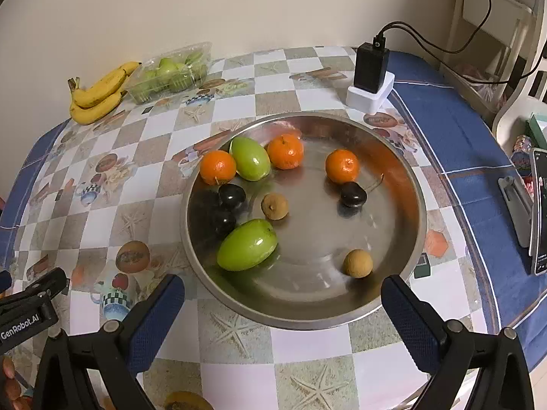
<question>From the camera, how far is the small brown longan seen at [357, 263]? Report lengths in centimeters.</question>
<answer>18.6 centimeters.</answer>
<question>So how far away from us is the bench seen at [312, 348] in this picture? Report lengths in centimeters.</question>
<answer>17.1 centimeters.</answer>
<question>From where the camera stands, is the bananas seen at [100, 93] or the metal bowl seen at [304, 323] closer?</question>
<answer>The metal bowl.</answer>
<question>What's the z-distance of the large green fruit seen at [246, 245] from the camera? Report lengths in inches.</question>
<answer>7.5 inches.</answer>
